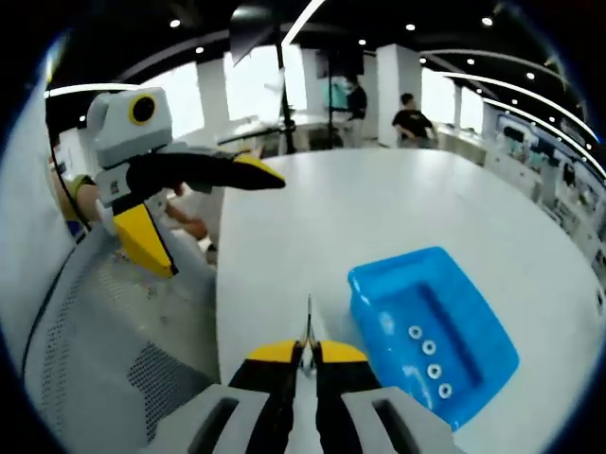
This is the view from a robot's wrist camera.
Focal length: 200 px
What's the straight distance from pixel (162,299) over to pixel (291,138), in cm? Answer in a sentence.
Taking depth into account, pixel (162,299) and pixel (291,138) are 85.5 cm apart.
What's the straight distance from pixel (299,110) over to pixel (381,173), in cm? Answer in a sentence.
Taking depth into account, pixel (299,110) and pixel (381,173) are 383.8 cm apart.
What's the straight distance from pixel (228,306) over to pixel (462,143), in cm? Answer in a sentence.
Taking depth into account, pixel (228,306) and pixel (462,143) are 344.4 cm apart.
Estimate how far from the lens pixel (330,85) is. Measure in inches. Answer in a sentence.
The camera is separated from pixel (330,85) by 52.4 in.
